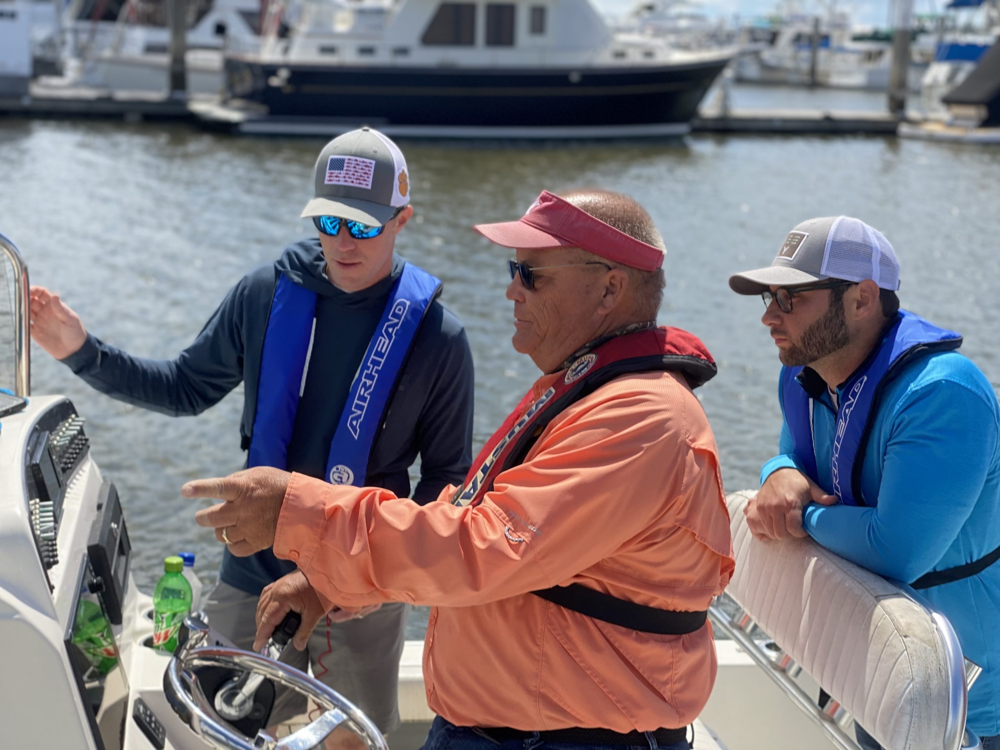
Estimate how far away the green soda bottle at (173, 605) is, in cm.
254.1
